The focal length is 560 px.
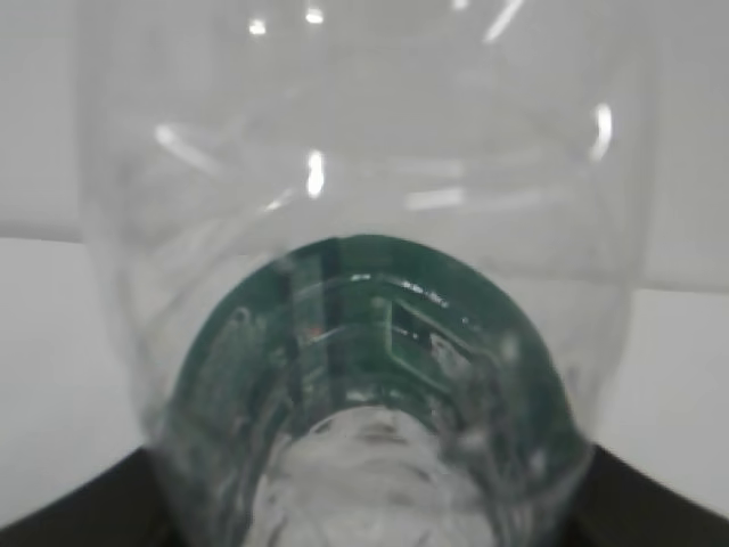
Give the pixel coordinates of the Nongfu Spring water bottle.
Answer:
[366,342]

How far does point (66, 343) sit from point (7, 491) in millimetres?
143

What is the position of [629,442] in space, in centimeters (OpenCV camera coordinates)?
(15.5, 11.2, 33.4)

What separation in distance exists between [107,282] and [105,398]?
0.154 meters

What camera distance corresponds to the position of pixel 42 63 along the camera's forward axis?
51.0 cm

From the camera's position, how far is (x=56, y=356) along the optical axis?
0.421 meters

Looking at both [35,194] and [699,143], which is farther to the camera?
[35,194]

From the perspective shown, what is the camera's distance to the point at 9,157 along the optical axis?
567mm

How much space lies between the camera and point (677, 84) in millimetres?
431

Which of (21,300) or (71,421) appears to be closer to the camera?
(71,421)

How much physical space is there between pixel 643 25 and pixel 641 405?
0.898 ft

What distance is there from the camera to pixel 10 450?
336 mm

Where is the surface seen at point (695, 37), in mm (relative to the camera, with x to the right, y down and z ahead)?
(241, -158, 413)

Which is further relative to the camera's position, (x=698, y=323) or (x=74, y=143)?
(x=74, y=143)

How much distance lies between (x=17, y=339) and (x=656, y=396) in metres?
0.469

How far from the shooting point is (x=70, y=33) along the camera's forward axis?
1.607ft

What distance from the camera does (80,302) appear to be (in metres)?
0.489

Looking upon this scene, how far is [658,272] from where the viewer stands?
51.0cm
